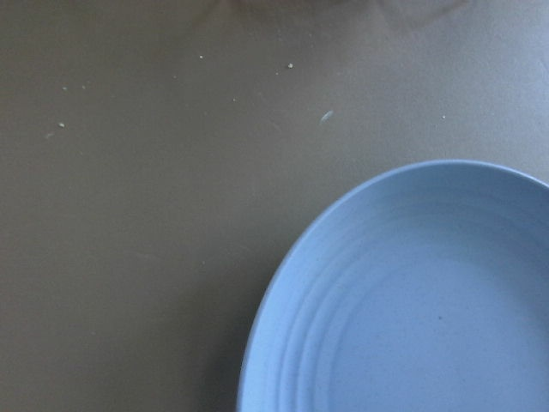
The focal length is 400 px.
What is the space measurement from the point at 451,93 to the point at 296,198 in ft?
0.405

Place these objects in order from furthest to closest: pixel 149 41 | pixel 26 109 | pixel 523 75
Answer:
pixel 523 75, pixel 149 41, pixel 26 109

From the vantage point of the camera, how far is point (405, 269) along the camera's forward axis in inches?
8.01

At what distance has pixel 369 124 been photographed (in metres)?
0.225

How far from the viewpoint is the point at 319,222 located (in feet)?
0.555

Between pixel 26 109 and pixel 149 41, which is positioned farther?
pixel 149 41

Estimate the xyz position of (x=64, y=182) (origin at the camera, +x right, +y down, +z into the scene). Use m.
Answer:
(-0.095, -0.012, 0.179)

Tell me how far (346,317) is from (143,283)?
95 mm

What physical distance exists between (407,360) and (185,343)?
10.5 centimetres

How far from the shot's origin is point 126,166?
188 mm

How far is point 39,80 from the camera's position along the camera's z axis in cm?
18.8

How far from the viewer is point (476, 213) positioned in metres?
0.210

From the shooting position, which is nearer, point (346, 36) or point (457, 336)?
point (457, 336)

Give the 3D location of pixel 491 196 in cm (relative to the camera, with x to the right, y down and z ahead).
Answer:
(11.2, -0.6, 20.6)

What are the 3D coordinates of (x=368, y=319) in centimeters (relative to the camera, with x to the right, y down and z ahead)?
(4.5, 5.4, 19.2)

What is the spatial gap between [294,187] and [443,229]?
8.1 centimetres

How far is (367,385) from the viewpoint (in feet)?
0.605

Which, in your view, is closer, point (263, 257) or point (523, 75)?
point (263, 257)

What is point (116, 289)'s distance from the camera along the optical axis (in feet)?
0.569

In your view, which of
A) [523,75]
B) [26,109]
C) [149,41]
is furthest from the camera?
[523,75]

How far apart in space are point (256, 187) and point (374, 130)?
0.077 m

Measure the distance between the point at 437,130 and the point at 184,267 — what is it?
164 mm

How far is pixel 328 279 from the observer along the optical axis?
0.184 meters
